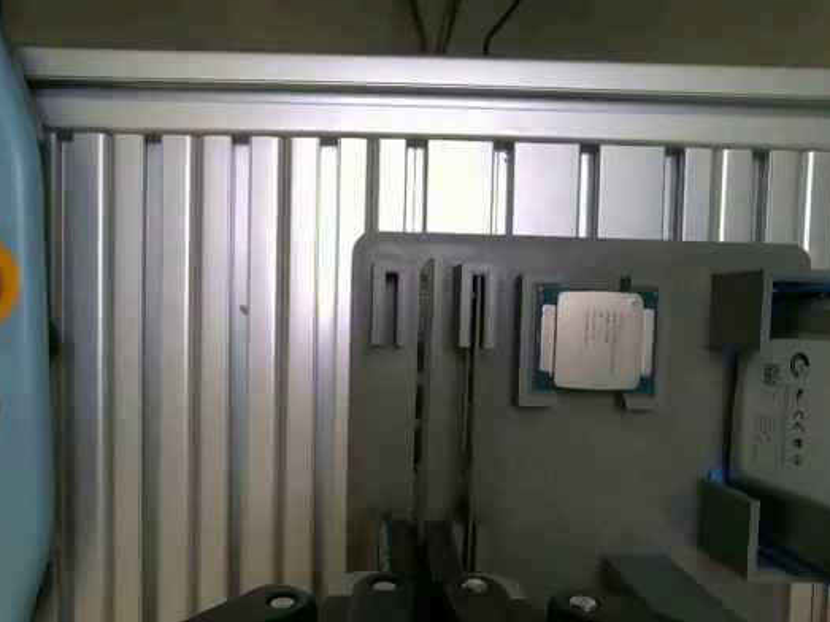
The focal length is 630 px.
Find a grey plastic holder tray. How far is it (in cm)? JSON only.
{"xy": [580, 478], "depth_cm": 28.2}
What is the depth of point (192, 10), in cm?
108.3
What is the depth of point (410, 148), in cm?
28.6
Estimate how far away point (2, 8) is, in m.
1.08
